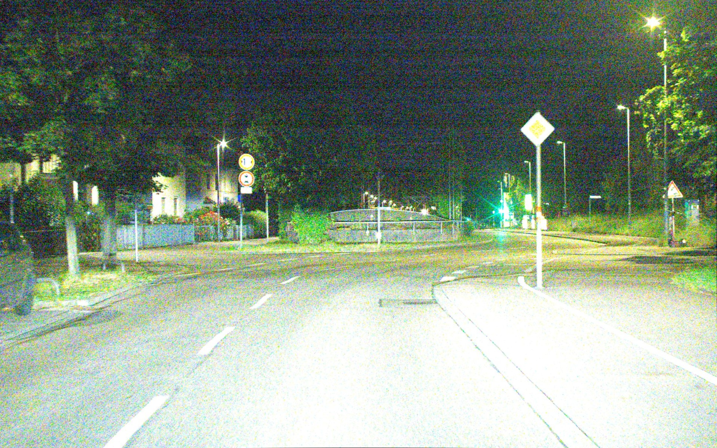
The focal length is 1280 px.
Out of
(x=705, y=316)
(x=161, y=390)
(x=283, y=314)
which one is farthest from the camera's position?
(x=283, y=314)

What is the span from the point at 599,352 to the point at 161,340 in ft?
16.1

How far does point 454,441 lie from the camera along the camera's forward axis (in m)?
8.18

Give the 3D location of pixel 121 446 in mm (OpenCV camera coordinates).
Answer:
(-1442, 1388, 7868)

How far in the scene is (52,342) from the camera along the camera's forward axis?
1468 centimetres

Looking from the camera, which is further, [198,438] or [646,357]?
[646,357]

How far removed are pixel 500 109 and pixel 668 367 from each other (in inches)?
427

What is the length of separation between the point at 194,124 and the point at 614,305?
20313 mm

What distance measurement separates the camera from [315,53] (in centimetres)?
5249

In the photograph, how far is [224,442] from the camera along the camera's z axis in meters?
8.14

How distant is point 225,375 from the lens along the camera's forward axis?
36.8 ft

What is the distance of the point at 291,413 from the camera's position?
9099 millimetres

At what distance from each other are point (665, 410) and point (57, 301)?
13.1 m

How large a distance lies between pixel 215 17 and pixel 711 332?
2266 centimetres

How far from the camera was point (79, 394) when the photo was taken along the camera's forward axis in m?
10.3

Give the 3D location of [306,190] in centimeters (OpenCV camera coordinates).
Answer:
(-209, -122, 5383)

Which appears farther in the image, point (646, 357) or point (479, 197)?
point (479, 197)

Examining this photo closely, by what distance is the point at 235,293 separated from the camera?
72.3 ft

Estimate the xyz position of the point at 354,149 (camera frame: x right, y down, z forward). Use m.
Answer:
(-0.05, -2.73, 50.61)

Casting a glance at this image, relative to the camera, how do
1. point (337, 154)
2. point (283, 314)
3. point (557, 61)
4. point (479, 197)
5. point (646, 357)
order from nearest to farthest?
point (646, 357) → point (283, 314) → point (557, 61) → point (337, 154) → point (479, 197)

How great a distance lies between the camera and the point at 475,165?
236ft

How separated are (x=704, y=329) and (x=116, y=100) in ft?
39.2

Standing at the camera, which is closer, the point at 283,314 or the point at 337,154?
the point at 283,314
